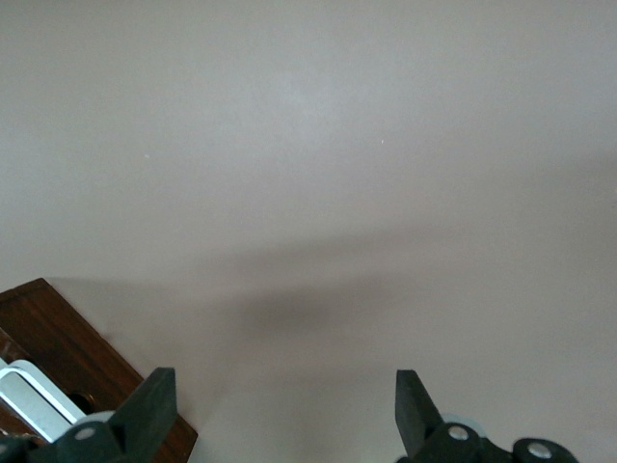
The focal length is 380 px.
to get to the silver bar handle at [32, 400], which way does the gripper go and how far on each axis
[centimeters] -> It's 30.4 centimeters to the left, 17.5 centimeters down and 23.6 centimeters forward.
